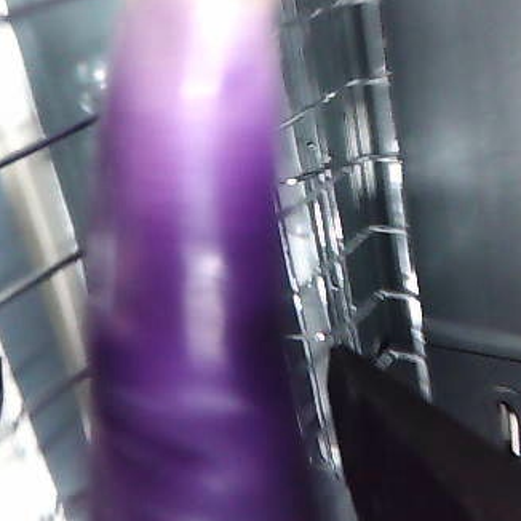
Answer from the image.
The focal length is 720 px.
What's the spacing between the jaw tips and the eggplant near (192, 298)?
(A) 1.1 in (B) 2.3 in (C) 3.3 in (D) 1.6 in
(A) 1.1 in
